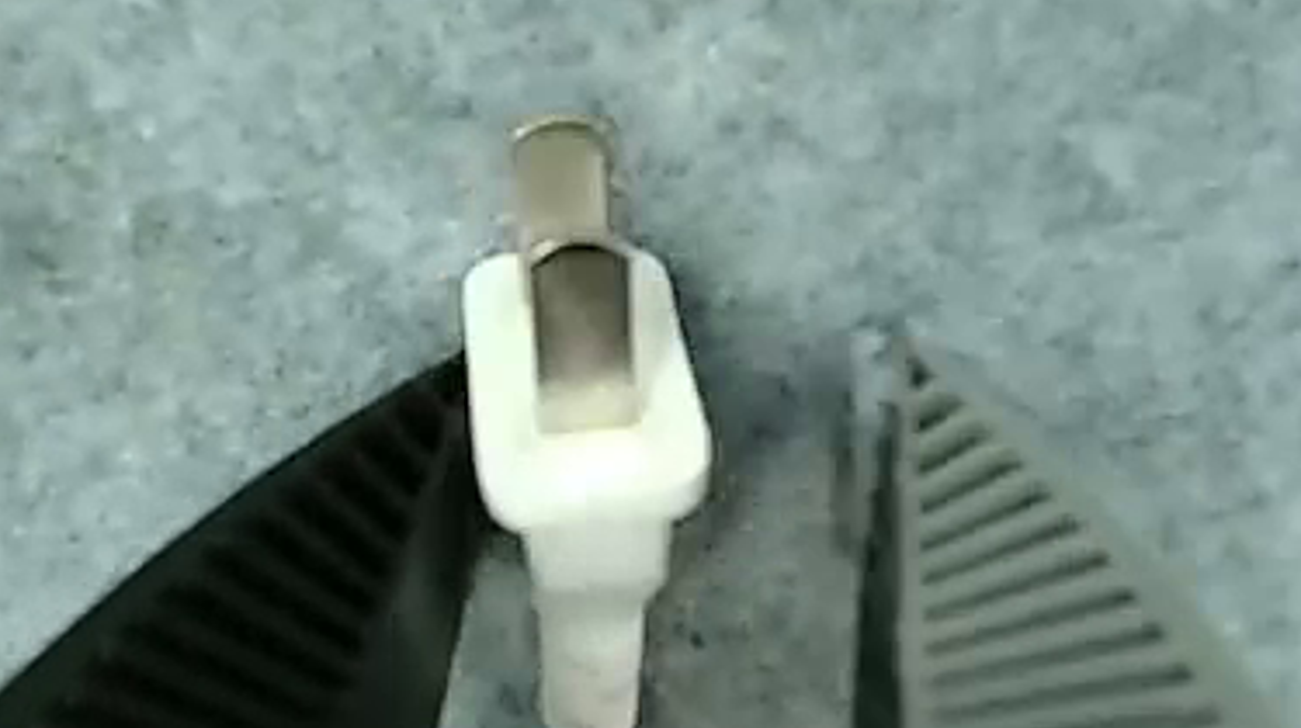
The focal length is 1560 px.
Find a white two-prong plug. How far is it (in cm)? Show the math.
Pixel: (591, 431)
Edge pixels: (478, 463), (703, 407)
Size in the image = √((703 - 478)² + (463 - 407)²) = 232 px
Physical size ≈ 1.6 cm
Distance = focal length × physical size / size in the image = 1560 × 1.6 / 232 = 10.8 cm
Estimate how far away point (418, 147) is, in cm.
10.9
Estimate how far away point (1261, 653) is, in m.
0.138
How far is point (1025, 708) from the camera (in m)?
0.088
